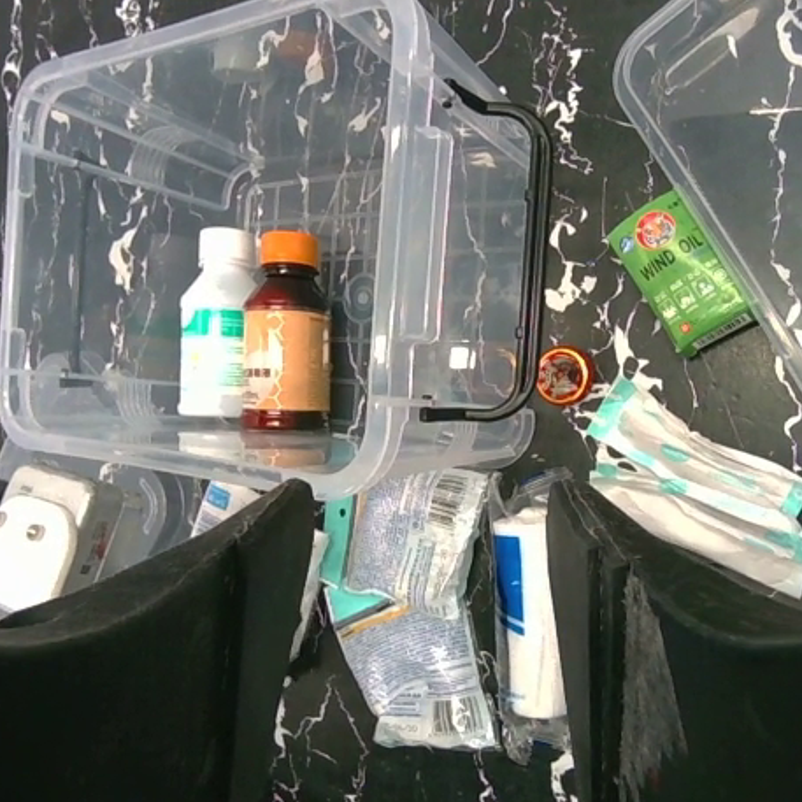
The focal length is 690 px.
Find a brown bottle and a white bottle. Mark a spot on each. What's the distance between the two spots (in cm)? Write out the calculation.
Brown bottle: pixel (286, 339), depth ≈ 33.0 cm
White bottle: pixel (221, 323), depth ≈ 35.1 cm
Gap across the image ≈ 4.0 cm
Depth gap = 35.1 − 33.0 = 2.1 cm
Total distance = √(gap across the image² + depth gap²) = √(4.0² + 2.1²) = 4.5 cm
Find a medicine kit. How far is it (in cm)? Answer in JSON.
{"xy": [415, 199], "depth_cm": 20.2}
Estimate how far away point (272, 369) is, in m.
0.330
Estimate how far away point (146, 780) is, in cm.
6.8
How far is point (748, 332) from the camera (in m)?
0.268
